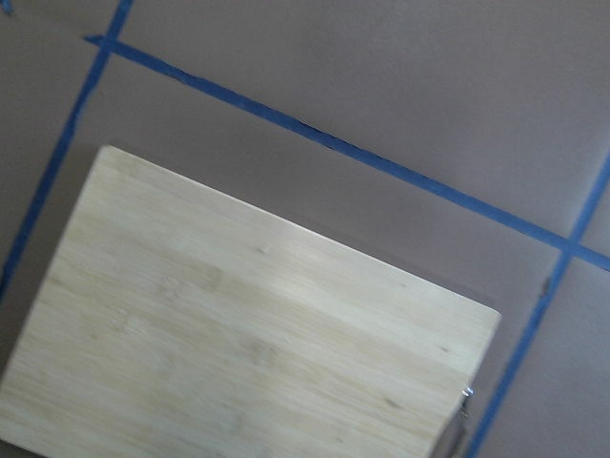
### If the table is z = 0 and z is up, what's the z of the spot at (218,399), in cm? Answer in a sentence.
Relative to the table, the height of the spot at (218,399) is 1.5 cm.

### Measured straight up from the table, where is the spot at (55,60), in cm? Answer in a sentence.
The spot at (55,60) is 0.0 cm above the table.

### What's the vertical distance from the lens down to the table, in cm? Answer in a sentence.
The lens's height over the table is 34.6 cm.

